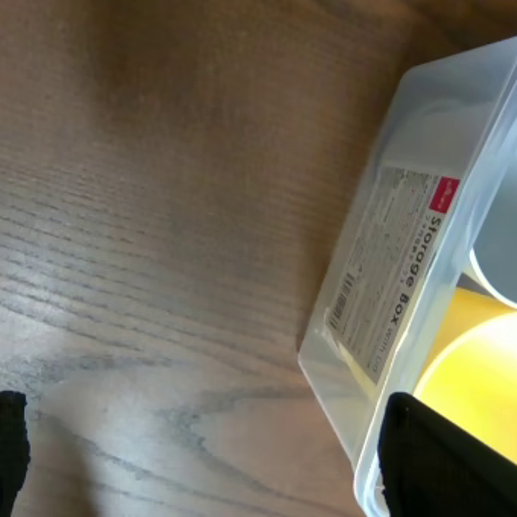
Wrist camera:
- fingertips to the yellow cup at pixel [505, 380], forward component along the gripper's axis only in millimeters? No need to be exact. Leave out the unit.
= 88
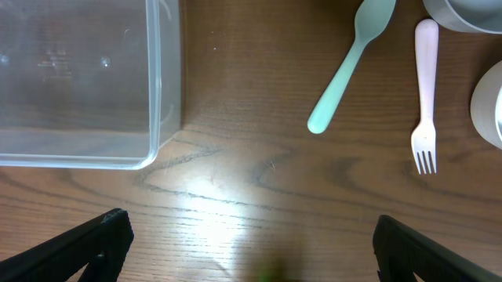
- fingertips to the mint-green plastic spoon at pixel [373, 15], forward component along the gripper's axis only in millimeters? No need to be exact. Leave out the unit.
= 211
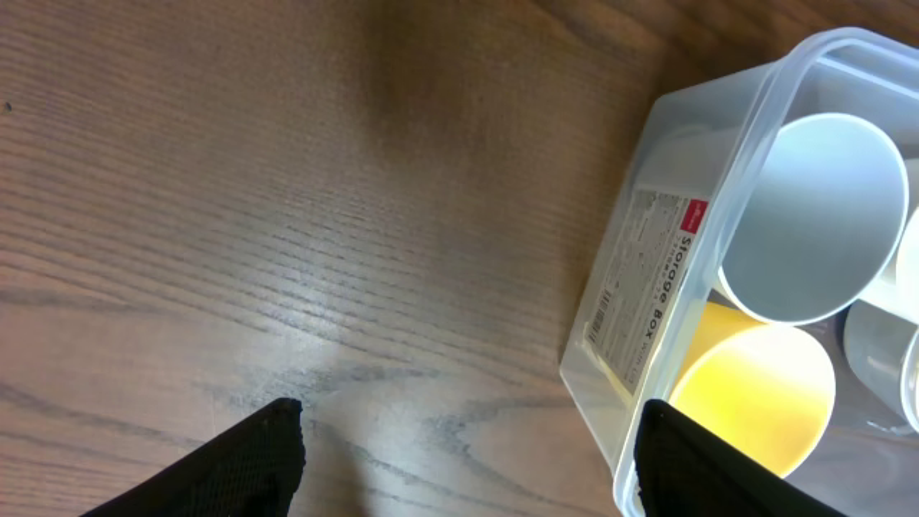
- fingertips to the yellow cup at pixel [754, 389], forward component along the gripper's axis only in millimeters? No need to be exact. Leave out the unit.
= 87
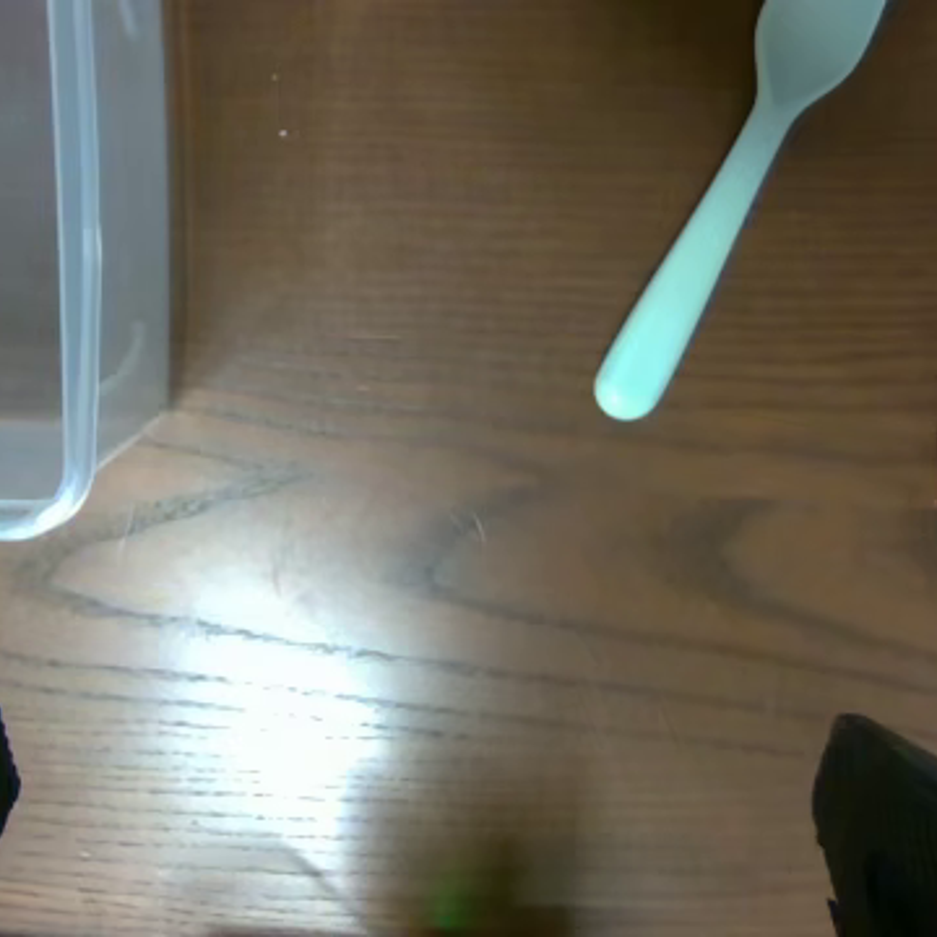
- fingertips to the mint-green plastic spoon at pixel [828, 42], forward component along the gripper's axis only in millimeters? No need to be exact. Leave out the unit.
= 207
